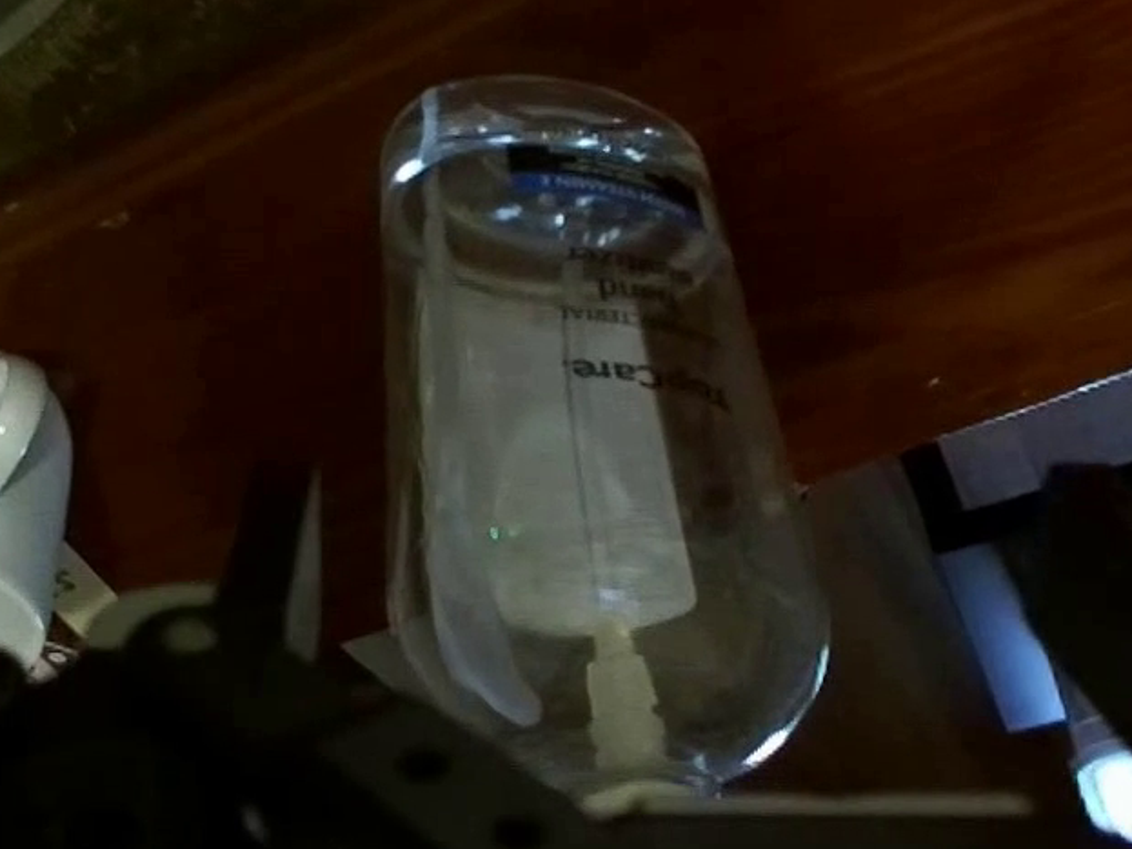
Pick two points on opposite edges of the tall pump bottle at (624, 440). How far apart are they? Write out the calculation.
Real size ≈ 9.2 cm
Edge pixels: (385, 429), (782, 448)
Size in the image = √((782 - 385)² + (448 - 429)²) = 397 px
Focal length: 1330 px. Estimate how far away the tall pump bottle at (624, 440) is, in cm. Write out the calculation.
Depth = focal length × real size / size in the image = 1330 × 9.2 / 397 = 30.8 cm
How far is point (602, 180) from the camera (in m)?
0.347
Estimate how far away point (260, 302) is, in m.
0.439
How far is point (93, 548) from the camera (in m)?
0.526
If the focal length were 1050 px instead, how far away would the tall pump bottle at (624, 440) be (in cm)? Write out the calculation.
Depth = focal length × real size / size in the image = 1050 × 9.2 / 397 = 24.3 cm
